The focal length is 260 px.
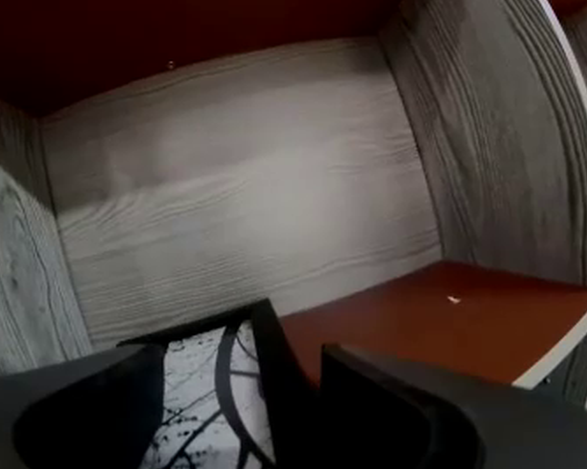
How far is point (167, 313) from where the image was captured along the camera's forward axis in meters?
0.176

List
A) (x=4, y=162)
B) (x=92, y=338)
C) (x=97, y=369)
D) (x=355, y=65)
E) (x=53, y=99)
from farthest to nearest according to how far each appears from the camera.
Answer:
(x=355, y=65), (x=92, y=338), (x=53, y=99), (x=4, y=162), (x=97, y=369)

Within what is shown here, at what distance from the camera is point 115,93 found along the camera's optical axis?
0.155m

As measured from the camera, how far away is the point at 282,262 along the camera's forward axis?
0.633 ft

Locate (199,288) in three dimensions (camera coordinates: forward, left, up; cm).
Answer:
(18.1, 6.6, -4.0)

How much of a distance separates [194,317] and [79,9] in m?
0.203

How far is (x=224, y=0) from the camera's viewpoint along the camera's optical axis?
0.117 meters

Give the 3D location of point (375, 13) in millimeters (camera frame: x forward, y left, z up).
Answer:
(167, -70, 164)

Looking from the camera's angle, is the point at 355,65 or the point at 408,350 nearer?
the point at 408,350

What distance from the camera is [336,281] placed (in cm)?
20.4

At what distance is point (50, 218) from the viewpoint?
0.144m

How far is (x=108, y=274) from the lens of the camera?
0.164 m

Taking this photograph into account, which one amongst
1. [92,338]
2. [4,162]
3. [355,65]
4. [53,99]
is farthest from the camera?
[355,65]

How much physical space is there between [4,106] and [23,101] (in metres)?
0.015

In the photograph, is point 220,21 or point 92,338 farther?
point 92,338

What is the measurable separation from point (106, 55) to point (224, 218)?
136 millimetres

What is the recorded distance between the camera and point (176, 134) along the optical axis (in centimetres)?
16.9

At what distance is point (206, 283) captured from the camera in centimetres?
18.1

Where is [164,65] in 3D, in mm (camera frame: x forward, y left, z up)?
(156, 89, 123)

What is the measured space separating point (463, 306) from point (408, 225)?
0.278 ft

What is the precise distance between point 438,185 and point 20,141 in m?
0.315

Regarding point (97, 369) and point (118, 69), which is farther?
point (118, 69)

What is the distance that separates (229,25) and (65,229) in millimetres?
188
